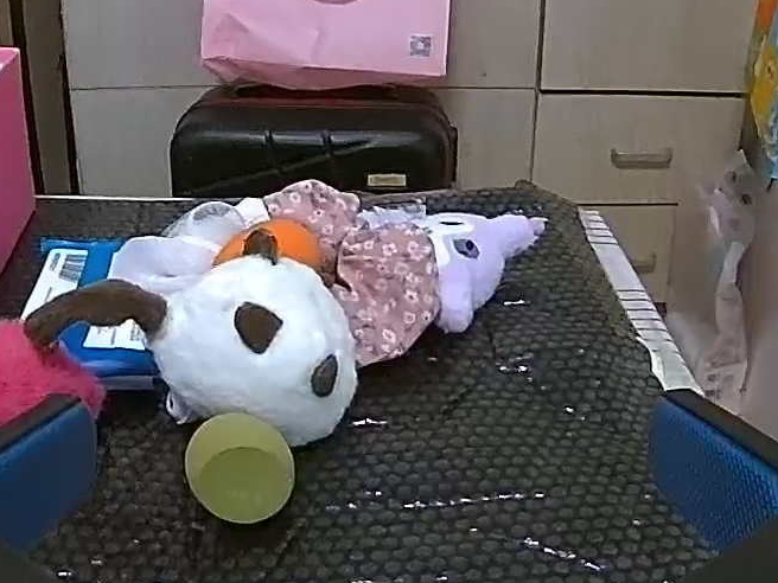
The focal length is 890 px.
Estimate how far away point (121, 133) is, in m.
1.29
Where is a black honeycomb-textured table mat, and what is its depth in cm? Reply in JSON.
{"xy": [502, 449], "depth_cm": 35.3}
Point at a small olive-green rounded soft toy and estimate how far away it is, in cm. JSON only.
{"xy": [241, 467], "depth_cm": 30.0}
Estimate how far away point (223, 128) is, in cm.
108.3
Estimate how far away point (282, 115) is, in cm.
110.5
